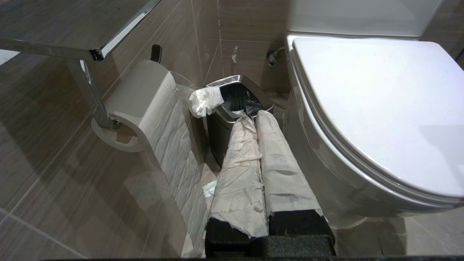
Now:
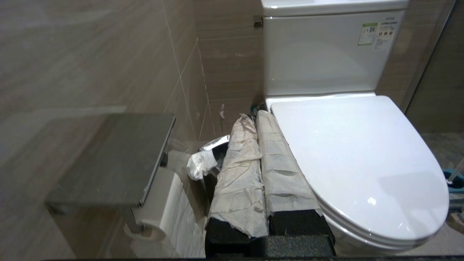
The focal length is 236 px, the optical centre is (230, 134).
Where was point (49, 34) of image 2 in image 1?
out of view
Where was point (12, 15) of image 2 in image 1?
out of view
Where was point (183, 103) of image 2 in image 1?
[191, 25]
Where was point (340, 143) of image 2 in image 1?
[374, 85]
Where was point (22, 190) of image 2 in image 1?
out of view
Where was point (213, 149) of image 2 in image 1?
[220, 87]
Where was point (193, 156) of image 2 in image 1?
[197, 91]
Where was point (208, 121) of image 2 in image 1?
[218, 64]
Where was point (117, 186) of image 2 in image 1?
[69, 31]
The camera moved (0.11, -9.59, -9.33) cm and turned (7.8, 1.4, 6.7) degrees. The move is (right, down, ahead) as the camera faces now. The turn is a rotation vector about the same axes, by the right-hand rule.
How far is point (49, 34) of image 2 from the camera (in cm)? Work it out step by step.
In image 1: out of view, so can't triangulate
Estimated depth ~ 25.6 cm
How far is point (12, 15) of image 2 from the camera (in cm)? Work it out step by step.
In image 1: out of view, so can't triangulate
Estimated depth ~ 21.7 cm
